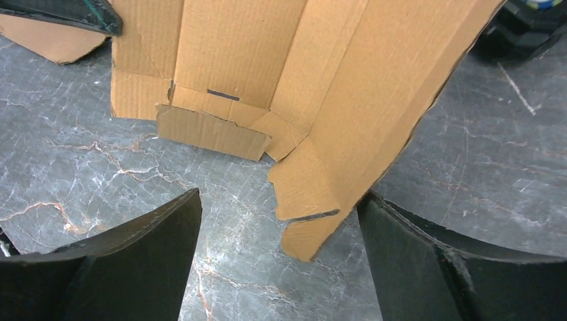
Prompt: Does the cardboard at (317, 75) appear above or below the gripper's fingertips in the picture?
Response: above

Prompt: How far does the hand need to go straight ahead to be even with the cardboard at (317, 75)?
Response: 0.116 m

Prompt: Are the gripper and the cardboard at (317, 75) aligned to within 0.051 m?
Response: yes

